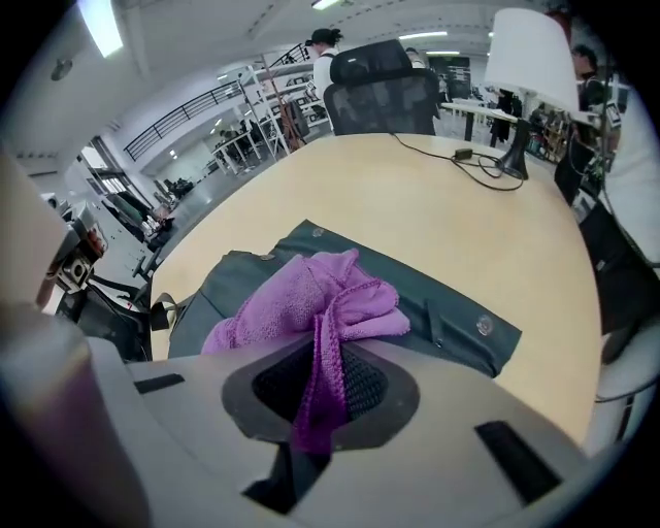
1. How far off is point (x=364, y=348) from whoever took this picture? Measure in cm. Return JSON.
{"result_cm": 8.3}
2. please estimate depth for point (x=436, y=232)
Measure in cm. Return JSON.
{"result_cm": 18.1}
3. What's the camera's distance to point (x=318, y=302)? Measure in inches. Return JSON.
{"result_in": 4.1}
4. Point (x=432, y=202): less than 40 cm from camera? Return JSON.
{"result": true}
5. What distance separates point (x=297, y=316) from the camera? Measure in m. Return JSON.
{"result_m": 0.101}
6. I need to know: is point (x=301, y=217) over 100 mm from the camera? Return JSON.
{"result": true}
